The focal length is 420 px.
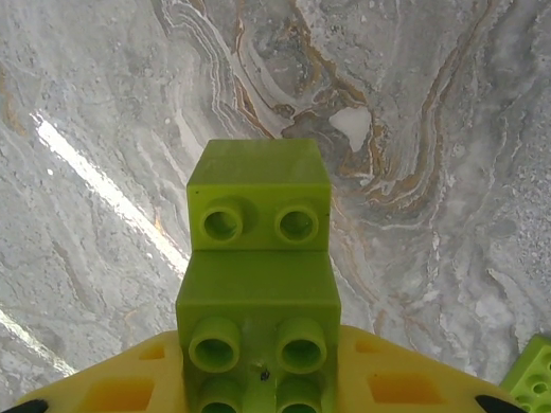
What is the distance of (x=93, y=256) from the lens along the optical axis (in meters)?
0.22

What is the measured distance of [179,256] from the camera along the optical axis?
0.22 metres

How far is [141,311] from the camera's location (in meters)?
0.23

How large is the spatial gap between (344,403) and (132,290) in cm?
18.7

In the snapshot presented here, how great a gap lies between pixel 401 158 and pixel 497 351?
13.1 centimetres

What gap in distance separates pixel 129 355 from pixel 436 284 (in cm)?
19.0

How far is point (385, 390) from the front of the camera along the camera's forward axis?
7.4 cm

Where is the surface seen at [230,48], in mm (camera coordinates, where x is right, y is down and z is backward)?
(-21, -73, -187)

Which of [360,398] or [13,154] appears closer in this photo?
[360,398]

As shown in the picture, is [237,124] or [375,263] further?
[375,263]

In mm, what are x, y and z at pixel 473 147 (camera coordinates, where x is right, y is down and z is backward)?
(96, -29, -205)

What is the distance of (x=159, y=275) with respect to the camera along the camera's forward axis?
0.23 meters

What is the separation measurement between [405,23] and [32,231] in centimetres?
21.4

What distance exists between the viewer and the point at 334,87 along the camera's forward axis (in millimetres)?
194

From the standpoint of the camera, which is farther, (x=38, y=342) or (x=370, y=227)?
(x=38, y=342)

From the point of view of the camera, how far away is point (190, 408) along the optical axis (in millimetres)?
85

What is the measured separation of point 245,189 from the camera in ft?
0.30

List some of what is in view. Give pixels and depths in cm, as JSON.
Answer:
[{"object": "loose brick", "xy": [550, 370], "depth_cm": 23.5}, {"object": "carrot", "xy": [259, 291], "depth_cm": 8.4}, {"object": "worktop", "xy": [53, 100], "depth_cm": 19.3}]
